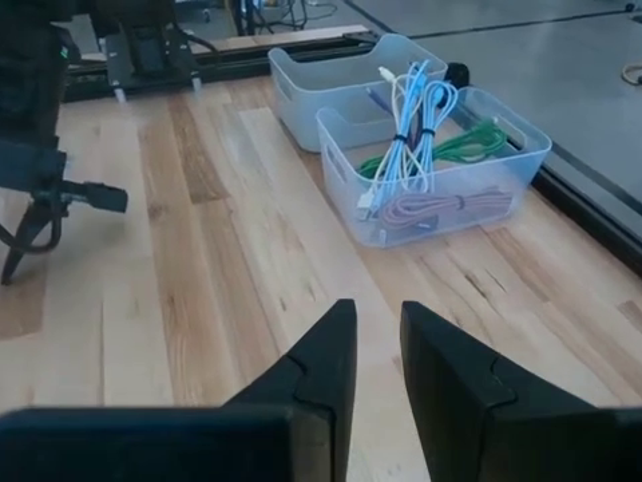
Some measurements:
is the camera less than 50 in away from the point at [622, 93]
no
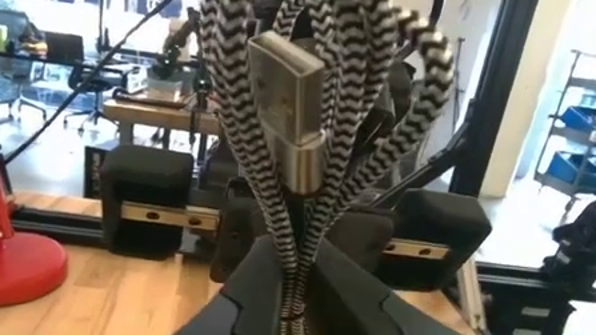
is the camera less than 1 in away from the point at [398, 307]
no
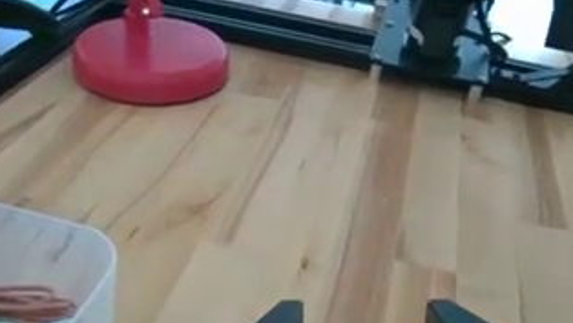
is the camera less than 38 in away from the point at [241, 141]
yes
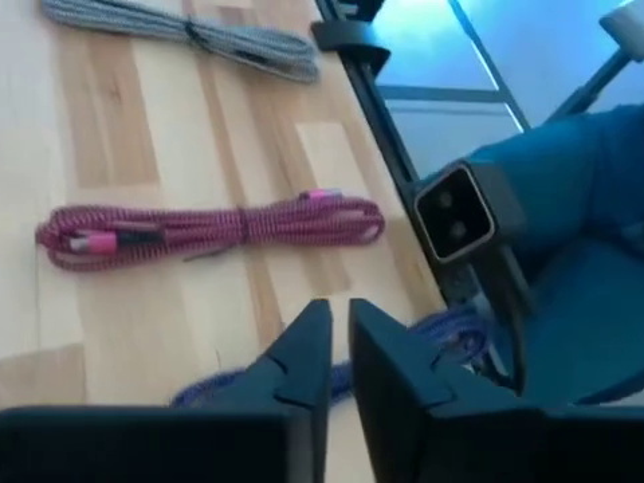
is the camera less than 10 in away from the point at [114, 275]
yes
